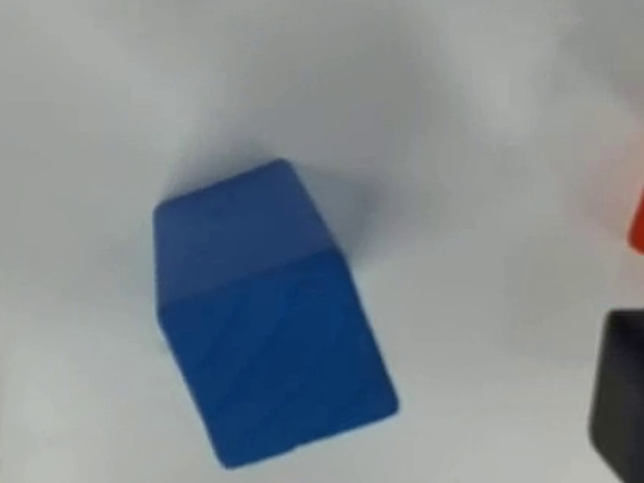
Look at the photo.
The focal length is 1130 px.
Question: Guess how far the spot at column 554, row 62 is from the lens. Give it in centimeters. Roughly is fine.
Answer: It's 23 centimeters away.

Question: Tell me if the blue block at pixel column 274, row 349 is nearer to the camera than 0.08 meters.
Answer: Nope

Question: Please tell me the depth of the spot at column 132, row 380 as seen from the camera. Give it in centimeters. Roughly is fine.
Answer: About 24 centimeters.

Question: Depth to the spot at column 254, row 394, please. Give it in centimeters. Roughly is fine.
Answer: About 18 centimeters from the camera.

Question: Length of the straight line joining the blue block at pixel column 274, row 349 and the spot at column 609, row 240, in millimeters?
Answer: Somewhere around 93 millimeters.

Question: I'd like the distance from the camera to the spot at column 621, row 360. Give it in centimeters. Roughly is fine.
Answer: It's about 16 centimeters away.

